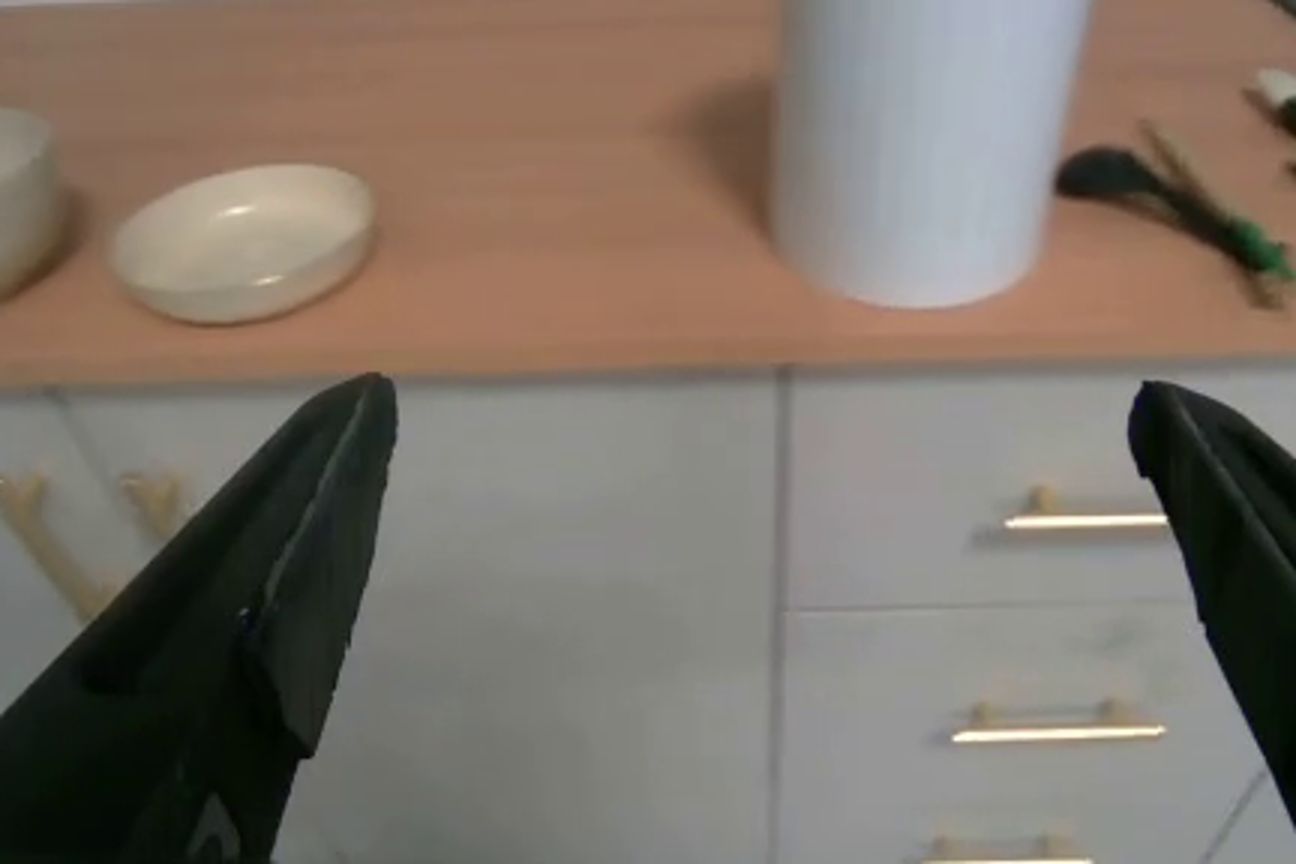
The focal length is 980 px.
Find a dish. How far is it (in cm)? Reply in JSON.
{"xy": [247, 235], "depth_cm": 57.3}
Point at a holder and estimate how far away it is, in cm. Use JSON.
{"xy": [931, 88], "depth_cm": 41.9}
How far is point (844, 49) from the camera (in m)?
0.423
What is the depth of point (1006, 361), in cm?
48.9
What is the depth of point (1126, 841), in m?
0.908
